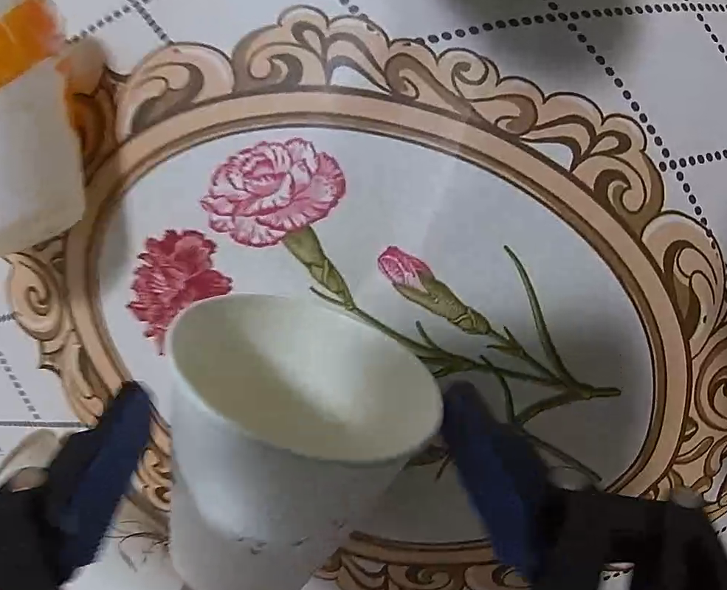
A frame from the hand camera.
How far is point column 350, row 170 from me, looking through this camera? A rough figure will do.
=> 14 cm.
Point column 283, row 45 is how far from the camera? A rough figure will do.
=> 14 cm.
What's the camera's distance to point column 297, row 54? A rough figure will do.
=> 14 cm.
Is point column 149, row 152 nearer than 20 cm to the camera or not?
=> Yes.
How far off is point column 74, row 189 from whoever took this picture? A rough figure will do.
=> 13 cm.
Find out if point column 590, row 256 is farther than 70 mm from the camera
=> Yes.
